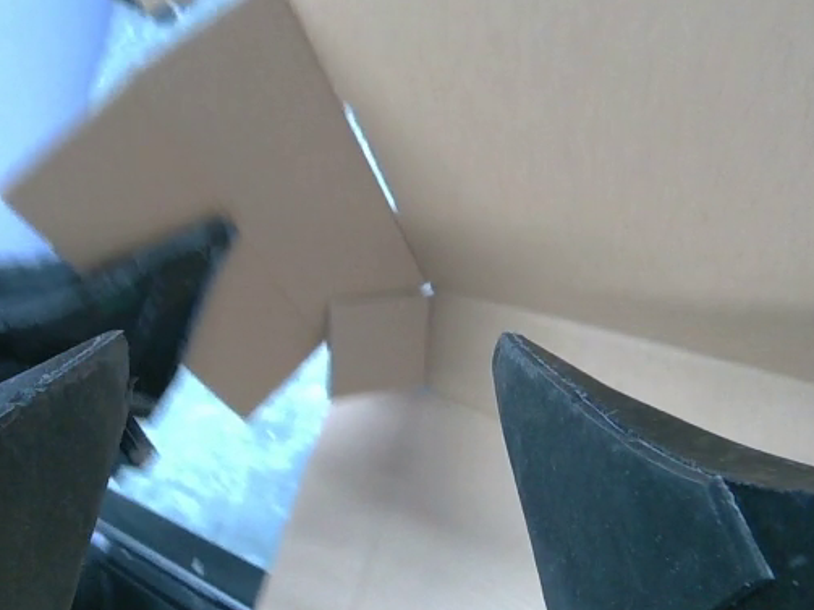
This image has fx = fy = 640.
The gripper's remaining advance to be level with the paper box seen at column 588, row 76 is eight centimetres.
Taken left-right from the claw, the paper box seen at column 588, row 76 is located eight centimetres to the right.
